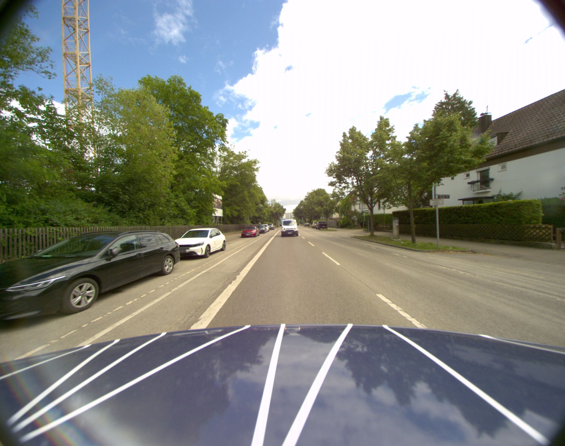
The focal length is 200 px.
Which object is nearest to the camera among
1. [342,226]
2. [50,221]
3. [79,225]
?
[50,221]

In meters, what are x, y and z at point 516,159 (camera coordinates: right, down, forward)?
(17.23, -4.90, 14.71)

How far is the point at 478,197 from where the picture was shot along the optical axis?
17.4 m

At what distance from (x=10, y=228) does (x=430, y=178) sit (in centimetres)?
1826

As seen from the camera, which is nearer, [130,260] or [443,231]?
[130,260]

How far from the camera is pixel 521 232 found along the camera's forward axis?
9.73m

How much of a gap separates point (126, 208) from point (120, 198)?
2.77 feet

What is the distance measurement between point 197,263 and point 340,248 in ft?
26.5

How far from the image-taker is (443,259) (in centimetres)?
824

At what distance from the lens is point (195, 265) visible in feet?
28.2

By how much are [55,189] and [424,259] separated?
17.1 metres

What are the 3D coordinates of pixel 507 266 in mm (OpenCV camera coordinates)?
(7805, 1441, 6907)

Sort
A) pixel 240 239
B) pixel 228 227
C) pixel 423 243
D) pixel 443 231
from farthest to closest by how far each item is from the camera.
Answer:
pixel 228 227, pixel 240 239, pixel 443 231, pixel 423 243

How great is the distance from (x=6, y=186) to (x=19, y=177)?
2769 mm

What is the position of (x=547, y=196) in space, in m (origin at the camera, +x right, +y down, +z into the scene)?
(17.53, -1.88, 13.20)

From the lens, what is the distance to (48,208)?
7.94 m

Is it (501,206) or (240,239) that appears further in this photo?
(240,239)

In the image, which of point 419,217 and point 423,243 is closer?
point 423,243

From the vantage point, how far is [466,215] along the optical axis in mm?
12685

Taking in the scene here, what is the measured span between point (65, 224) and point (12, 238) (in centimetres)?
175

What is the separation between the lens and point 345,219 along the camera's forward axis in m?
40.8

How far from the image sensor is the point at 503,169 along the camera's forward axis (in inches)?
690

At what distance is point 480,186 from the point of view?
17.3 metres
